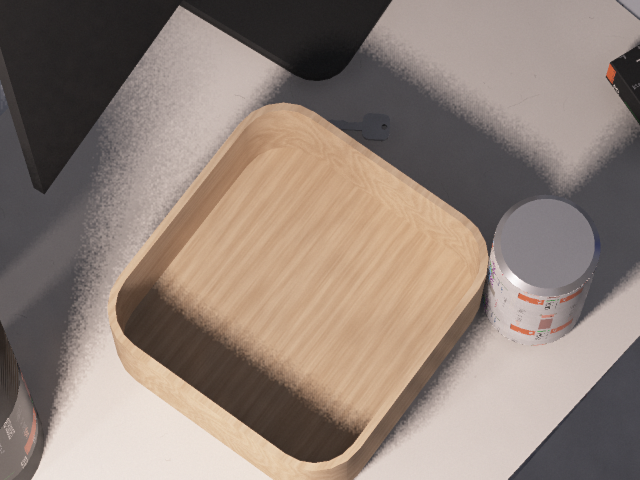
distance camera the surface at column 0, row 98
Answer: 1.82 meters.
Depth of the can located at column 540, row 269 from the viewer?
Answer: 1.66 meters.
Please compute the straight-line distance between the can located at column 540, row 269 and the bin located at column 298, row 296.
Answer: 0.19 meters.
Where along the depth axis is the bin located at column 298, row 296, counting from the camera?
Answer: 1.78 meters.
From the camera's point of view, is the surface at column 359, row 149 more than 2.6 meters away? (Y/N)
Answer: N.
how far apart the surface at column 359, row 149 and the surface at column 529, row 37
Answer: 0.18 meters.
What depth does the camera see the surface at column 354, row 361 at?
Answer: 1.76 meters.
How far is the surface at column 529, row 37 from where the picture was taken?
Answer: 1.84 meters.
